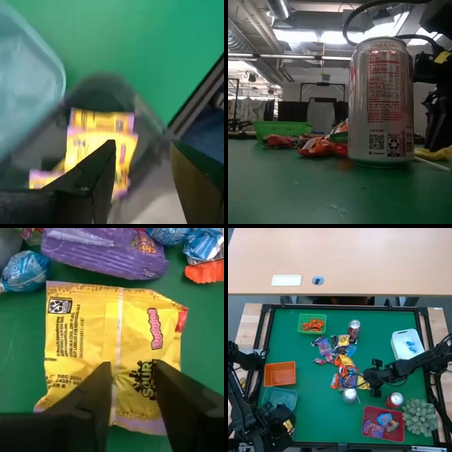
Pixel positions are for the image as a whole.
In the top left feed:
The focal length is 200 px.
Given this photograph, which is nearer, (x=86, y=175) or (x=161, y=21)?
(x=86, y=175)

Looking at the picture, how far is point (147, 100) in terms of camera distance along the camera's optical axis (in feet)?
0.82

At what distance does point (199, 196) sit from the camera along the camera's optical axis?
7.0 cm

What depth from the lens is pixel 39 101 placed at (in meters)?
0.23

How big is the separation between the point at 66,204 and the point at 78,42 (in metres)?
0.22

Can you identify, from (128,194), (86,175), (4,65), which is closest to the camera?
(86,175)

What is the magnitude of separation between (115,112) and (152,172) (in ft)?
0.30

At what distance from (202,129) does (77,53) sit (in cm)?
34.5

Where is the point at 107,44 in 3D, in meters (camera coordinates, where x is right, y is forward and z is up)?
(-0.005, 0.237, 0.080)

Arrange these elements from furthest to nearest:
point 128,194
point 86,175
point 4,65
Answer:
1. point 128,194
2. point 4,65
3. point 86,175

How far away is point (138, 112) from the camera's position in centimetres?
24.6

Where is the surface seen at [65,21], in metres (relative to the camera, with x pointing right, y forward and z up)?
(-0.052, 0.228, 0.101)

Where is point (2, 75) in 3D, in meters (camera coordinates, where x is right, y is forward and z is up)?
(-0.122, 0.226, 0.040)

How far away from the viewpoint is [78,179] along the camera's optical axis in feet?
0.20

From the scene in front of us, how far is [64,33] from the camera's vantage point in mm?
230

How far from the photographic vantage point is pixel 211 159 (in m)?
0.08

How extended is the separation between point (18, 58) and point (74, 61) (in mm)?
62

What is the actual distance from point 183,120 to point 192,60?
0.252 feet

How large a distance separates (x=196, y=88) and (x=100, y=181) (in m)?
0.23

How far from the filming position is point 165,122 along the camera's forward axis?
25.7 cm

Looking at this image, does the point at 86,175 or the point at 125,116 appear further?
the point at 125,116

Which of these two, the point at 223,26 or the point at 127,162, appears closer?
the point at 127,162

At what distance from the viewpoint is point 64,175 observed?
0.216ft
